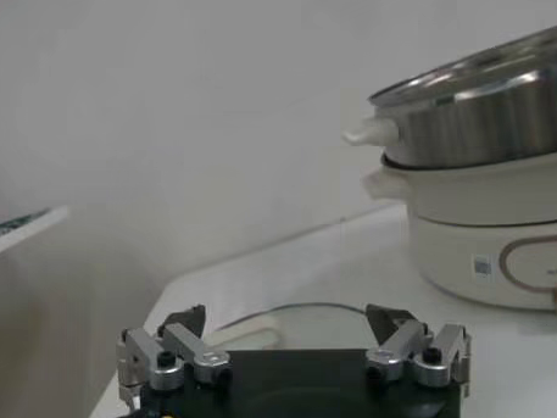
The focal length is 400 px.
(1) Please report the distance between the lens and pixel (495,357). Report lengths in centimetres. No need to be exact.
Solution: The depth is 33 centimetres.
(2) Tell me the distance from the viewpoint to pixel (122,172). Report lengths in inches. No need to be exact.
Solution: Maybe 29 inches.
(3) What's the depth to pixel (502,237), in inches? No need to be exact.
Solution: Estimated at 13 inches.
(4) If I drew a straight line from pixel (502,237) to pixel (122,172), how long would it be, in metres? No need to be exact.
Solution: Somewhere around 0.63 metres.
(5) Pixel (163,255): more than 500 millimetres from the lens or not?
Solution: Yes.
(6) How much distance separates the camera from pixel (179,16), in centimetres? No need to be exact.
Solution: The camera is 67 centimetres from pixel (179,16).
